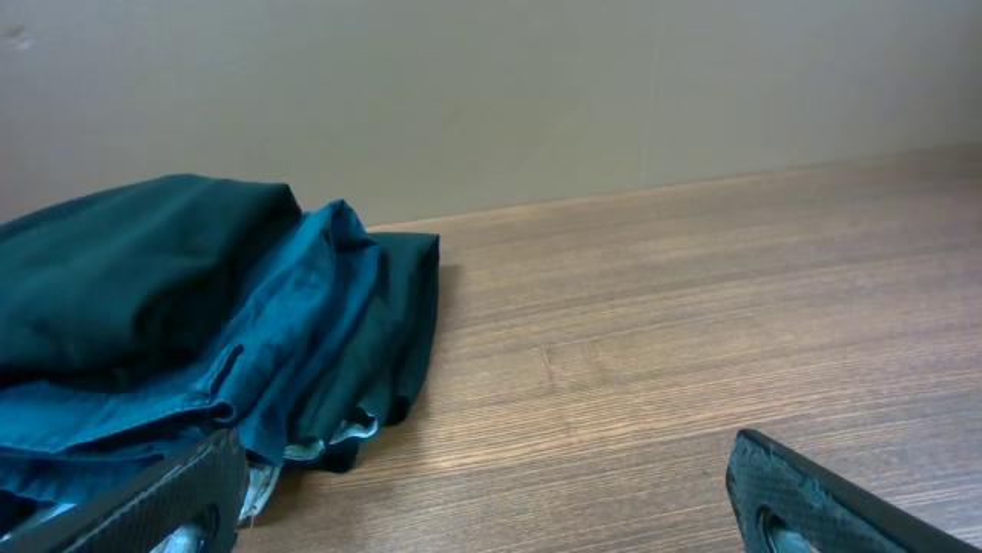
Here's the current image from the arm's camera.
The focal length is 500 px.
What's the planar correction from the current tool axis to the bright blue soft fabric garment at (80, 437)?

It's 187 millimeters to the left and 93 millimeters down.

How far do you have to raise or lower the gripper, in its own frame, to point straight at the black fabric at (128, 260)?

The TCP, moving up or down in the gripper's frame to center on the black fabric at (128, 260), needs to go 32 millimeters down.

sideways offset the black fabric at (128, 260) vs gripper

Looks like 188 millimeters to the left.

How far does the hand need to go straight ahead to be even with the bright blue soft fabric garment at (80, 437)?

Looks like 99 millimeters.

